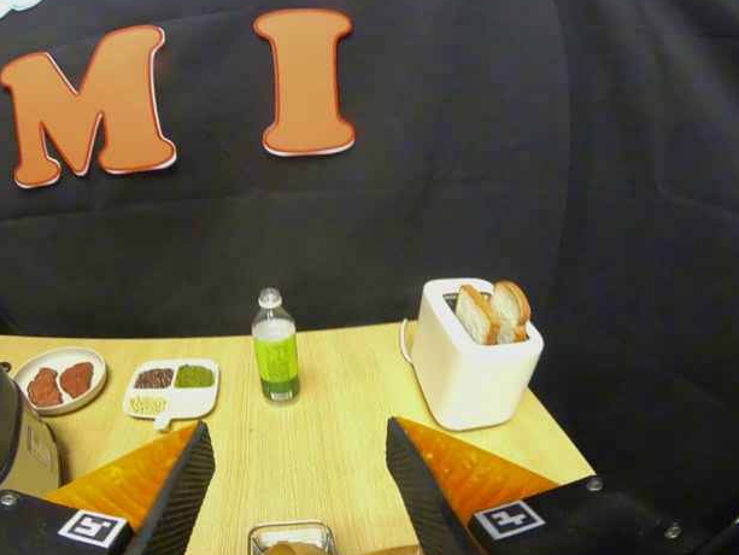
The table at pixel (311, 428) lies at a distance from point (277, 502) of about 14.4 centimeters.
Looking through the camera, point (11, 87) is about 40.3 centimeters away.
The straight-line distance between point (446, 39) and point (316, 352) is 70.2 centimeters.
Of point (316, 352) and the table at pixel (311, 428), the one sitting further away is point (316, 352).
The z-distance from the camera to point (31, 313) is 64.9 centimeters.
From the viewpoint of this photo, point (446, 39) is 57.6 centimeters away.
